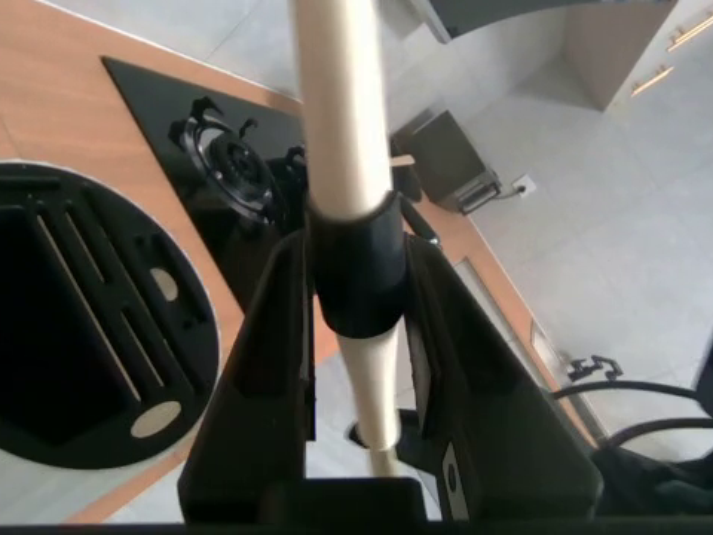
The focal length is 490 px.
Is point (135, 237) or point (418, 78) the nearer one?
point (135, 237)

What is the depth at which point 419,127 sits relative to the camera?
1894 mm

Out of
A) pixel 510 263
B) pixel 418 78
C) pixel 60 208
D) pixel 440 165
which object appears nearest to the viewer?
pixel 60 208

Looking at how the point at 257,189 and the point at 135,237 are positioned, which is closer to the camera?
the point at 135,237

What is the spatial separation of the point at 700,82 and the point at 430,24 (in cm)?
151.1

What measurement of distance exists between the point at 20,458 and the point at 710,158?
2.441 metres

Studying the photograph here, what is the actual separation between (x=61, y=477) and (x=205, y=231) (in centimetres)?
47.9

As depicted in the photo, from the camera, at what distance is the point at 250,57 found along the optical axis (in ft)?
3.031

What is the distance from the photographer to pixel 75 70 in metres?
0.535

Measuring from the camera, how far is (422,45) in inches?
51.31

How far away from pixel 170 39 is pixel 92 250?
69.2cm

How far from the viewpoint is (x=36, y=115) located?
453 mm

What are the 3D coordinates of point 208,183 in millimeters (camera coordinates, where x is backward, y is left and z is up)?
(-657, 207, 117)

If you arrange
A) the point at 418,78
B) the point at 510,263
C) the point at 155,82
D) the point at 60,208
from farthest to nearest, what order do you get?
1. the point at 510,263
2. the point at 418,78
3. the point at 155,82
4. the point at 60,208

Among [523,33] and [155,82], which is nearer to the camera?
[155,82]

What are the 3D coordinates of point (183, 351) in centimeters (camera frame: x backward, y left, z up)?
(-20.4, 7.6, -3.7)

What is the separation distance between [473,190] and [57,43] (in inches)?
63.40

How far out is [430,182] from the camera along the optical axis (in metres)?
1.860

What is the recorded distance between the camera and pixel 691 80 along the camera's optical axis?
1982mm

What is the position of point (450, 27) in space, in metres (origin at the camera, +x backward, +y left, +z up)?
(-1.072, -0.204, 0.526)

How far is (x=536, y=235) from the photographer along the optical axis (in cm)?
222.5

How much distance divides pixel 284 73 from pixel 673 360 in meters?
2.014

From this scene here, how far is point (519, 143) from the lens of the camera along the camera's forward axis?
2.211m
